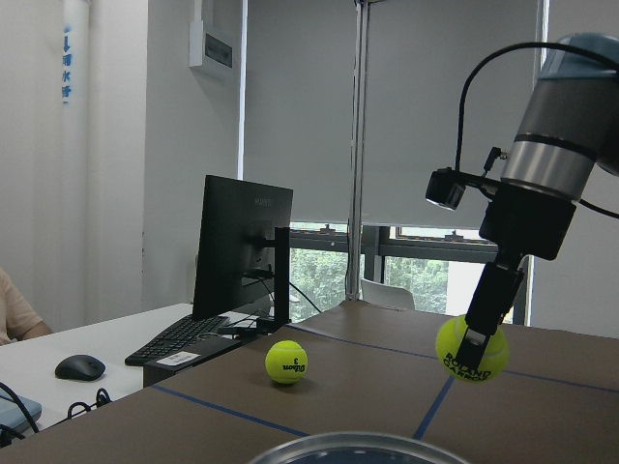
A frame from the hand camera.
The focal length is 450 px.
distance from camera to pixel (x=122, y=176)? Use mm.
2267 mm.

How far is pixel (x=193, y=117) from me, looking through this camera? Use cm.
250.7 cm.

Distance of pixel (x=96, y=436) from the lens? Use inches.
21.4 in.

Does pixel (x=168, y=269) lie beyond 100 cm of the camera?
Yes.

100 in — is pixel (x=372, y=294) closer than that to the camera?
Yes.

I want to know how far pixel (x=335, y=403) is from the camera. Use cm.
66.3 cm.

